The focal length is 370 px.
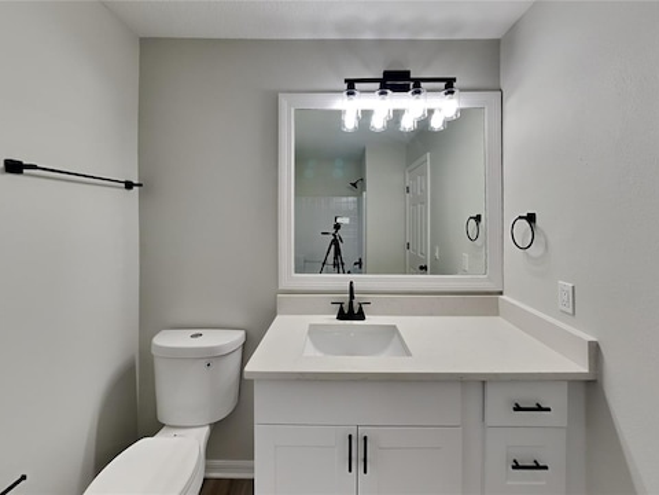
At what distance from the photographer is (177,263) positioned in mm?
1951

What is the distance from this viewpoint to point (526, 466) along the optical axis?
1208 mm

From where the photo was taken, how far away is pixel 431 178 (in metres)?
1.89

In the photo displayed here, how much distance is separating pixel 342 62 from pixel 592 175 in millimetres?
1280

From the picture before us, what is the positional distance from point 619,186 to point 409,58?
48.5 inches

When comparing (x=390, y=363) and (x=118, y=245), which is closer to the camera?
(x=390, y=363)

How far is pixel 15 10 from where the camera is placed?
3.92 ft

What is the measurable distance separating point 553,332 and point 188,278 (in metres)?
1.68

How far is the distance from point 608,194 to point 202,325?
1.82 metres

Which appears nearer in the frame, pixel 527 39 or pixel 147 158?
pixel 527 39

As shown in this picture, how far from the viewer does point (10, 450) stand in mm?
1200

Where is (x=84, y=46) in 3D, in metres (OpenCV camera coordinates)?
(-1.00, -0.82, 1.54)

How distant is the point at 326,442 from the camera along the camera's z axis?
1.22 metres

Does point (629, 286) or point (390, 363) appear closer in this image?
point (629, 286)

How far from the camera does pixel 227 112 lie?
6.32 ft

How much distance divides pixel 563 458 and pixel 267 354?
1.06m

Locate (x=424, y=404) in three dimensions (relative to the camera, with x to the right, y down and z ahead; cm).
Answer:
(31, 52, 121)

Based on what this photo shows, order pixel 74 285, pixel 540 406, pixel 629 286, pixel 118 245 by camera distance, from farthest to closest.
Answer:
pixel 118 245, pixel 74 285, pixel 540 406, pixel 629 286

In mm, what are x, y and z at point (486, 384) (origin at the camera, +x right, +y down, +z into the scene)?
(519, 450, 1213)

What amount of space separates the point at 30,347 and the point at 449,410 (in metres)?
1.42

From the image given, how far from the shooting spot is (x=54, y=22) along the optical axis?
1371mm

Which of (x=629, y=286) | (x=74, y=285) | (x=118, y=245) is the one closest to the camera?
(x=629, y=286)

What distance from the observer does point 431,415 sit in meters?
1.21
